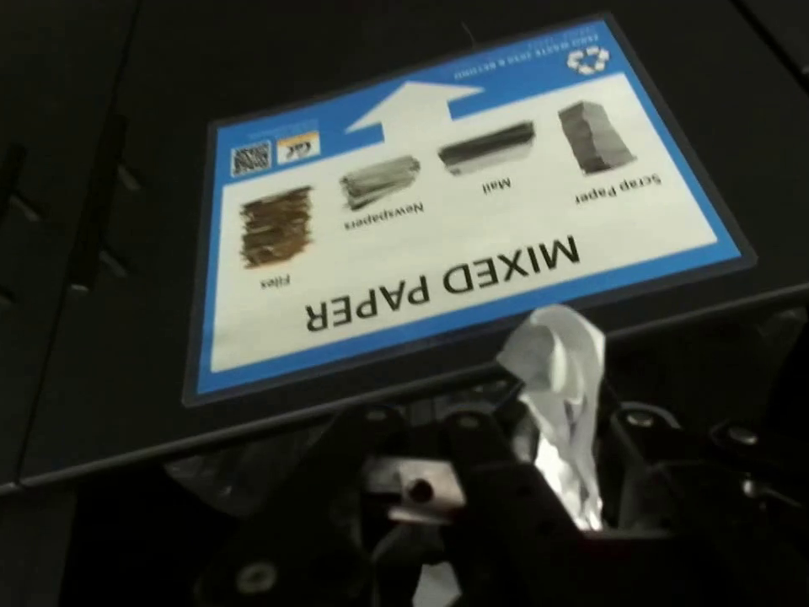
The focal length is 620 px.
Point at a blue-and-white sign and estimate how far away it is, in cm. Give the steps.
Position in the image: (474, 192)
Edge pixels: (200, 262), (674, 137)
Span in the image = sqrt((674 - 200)^2 + (262 - 137)^2) = 490 px
Physical span: about 29.3 cm
Depth = focal length * physical span / span in the image = 620 * 29.3 / 490 = 37.1 cm
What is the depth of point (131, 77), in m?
0.529
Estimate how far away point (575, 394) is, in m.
0.144
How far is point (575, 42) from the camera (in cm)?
42.7
